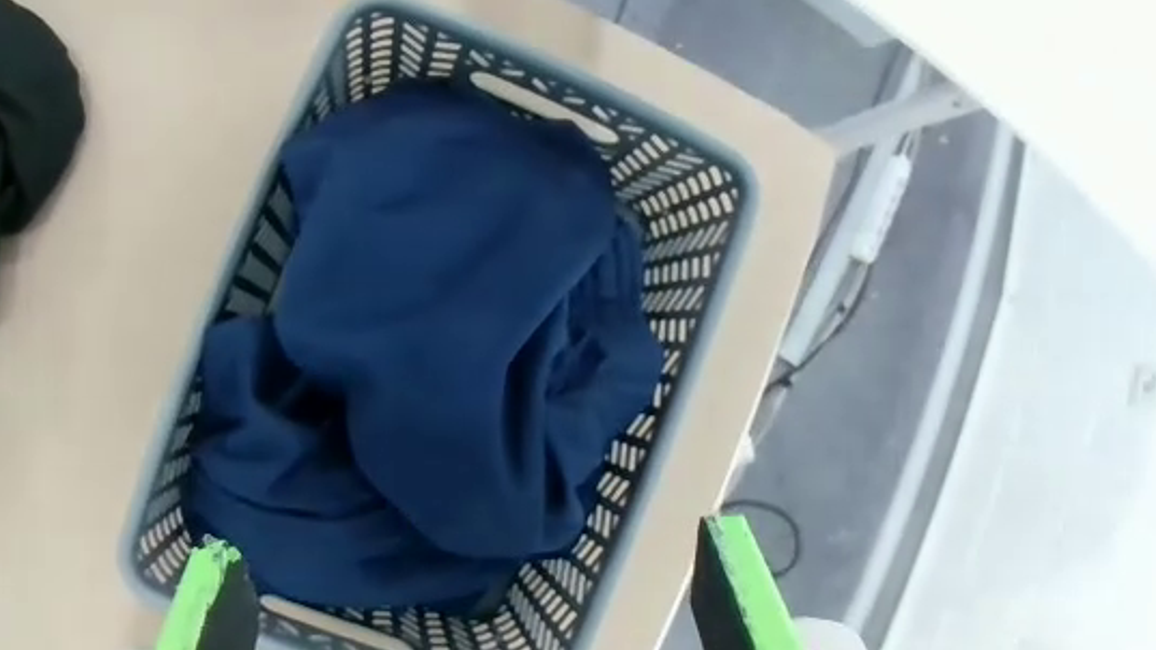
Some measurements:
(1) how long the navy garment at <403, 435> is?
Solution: 24.2 centimetres.
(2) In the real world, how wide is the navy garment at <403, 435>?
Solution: 15.1 centimetres.
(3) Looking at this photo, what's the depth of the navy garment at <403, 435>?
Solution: 29.5 centimetres.
